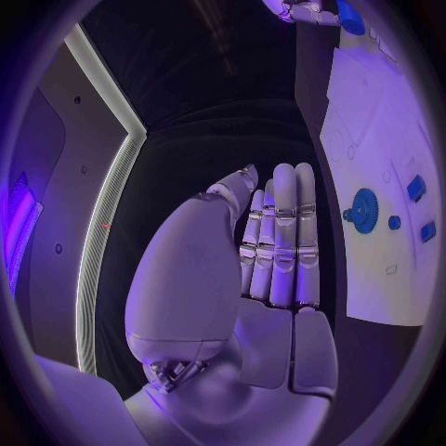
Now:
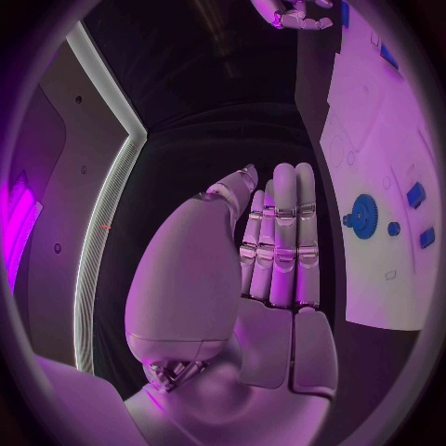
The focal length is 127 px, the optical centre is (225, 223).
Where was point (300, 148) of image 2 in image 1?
[300, 143]
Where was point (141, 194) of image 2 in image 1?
[141, 193]
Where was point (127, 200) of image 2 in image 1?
[127, 199]
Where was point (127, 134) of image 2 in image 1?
[127, 133]
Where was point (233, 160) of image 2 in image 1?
[233, 156]
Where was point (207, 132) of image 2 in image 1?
[206, 129]
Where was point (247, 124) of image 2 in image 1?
[246, 121]
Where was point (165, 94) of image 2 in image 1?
[164, 92]
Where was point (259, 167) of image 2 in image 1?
[259, 164]
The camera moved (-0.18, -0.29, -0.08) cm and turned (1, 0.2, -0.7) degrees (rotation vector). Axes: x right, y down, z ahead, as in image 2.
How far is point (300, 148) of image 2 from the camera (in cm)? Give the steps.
In image 1: (300, 143)
Lens distortion: too large to triangulate
Estimated depth ~ 59.7 cm
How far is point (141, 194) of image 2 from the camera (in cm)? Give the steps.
In image 1: (141, 193)
Lens distortion: too large to triangulate
Estimated depth ~ 90.3 cm
